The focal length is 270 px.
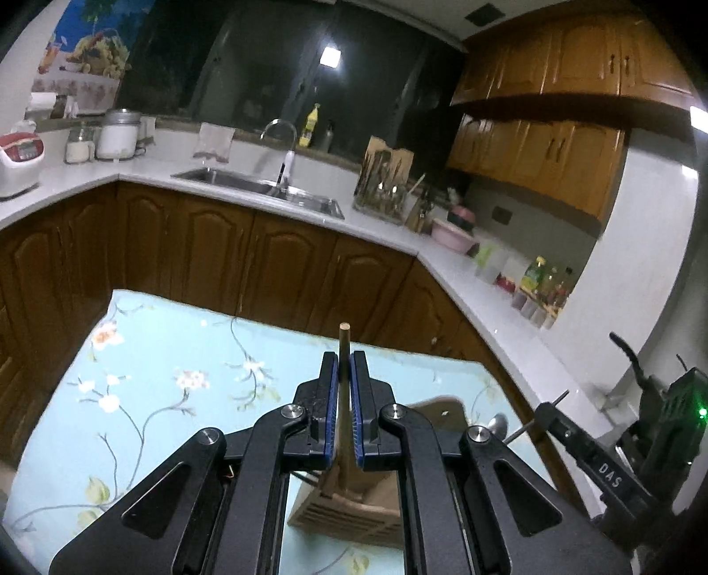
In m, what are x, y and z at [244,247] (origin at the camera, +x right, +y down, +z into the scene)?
(-0.403, -0.180, 1.085)

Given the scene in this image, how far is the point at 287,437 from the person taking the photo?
70 millimetres

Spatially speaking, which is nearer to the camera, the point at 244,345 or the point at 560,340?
the point at 244,345

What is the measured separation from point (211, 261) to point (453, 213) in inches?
52.63

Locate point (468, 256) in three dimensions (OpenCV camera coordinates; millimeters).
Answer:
(760, -205, 1503)

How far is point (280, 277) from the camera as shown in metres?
1.172

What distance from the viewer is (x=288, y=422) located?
72mm

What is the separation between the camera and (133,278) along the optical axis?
108.2 centimetres

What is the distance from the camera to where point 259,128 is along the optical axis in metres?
1.424

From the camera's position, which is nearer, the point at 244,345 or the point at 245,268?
the point at 244,345

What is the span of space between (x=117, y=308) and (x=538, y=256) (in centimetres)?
152.2

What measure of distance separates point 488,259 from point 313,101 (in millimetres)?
1356

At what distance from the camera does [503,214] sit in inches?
53.40

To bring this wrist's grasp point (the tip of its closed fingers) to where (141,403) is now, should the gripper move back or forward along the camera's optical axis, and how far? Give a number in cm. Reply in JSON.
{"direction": "forward", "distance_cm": 11.1}

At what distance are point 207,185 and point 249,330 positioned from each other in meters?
0.847

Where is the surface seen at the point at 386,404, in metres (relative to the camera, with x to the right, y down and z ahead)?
(0.015, 0.036, 0.081)

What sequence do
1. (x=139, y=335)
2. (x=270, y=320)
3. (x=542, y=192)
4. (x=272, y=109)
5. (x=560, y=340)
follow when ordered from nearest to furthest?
(x=139, y=335), (x=560, y=340), (x=542, y=192), (x=270, y=320), (x=272, y=109)

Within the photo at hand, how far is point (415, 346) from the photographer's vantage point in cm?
100.5

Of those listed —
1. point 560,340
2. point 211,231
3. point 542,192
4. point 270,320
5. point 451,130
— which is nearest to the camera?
point 560,340

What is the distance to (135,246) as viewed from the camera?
100.4 centimetres

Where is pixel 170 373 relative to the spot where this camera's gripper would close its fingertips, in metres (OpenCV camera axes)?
(-0.226, 0.076, 0.168)

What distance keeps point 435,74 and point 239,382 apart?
204.5 centimetres

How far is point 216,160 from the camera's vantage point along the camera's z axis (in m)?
1.348

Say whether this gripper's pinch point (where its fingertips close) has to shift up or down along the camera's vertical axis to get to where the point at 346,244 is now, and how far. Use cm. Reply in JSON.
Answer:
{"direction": "up", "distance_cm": 22.8}

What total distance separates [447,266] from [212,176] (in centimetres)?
124.5

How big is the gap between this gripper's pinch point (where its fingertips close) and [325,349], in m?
0.340

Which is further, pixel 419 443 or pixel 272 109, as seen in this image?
pixel 272 109
